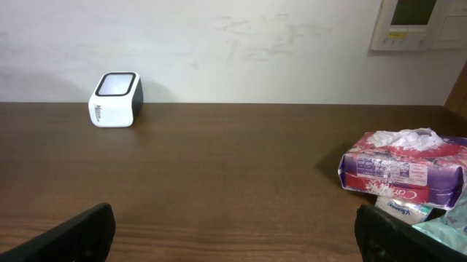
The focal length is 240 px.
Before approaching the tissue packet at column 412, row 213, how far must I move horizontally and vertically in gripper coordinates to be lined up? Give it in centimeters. Right by 21.7 centimeters / down by 13.7 centimeters.
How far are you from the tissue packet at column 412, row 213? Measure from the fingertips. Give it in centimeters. 29.4 centimeters.
